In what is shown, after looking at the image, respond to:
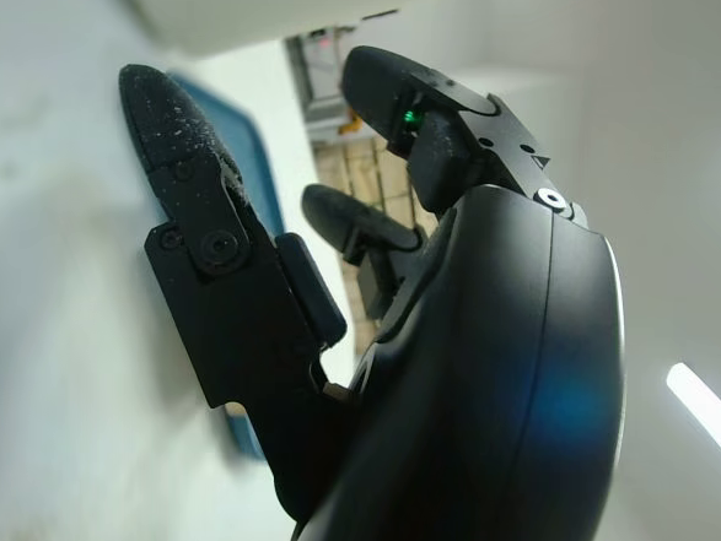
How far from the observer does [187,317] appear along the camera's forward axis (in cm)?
7.0

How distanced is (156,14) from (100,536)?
22.4 centimetres

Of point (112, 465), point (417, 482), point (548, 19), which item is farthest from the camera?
point (548, 19)

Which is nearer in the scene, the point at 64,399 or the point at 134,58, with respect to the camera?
the point at 64,399

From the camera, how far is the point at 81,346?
12.4cm

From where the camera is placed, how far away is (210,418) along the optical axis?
0.20 metres

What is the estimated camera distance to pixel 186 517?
6.60 inches

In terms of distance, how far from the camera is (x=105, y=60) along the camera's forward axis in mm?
151

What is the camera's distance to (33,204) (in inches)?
4.35

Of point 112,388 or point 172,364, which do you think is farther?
point 172,364

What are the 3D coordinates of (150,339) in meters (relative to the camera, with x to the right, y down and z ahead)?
(-0.091, 0.030, 0.159)

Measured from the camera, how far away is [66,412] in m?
0.12

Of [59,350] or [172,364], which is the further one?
[172,364]

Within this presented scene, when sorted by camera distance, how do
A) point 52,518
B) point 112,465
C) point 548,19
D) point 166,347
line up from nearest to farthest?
1. point 52,518
2. point 112,465
3. point 166,347
4. point 548,19

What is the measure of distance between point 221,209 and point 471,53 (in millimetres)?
4357

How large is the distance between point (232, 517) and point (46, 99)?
21.6 centimetres

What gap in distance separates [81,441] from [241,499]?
12.8 cm

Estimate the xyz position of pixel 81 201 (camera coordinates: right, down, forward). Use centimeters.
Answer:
(-9.8, -2.4, 12.9)

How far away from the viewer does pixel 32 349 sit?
10.7 centimetres

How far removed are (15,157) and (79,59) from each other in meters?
0.06

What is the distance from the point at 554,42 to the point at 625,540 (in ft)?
14.82

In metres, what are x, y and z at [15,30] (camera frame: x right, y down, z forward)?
(-0.108, -0.075, 0.110)

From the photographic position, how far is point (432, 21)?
11.747ft
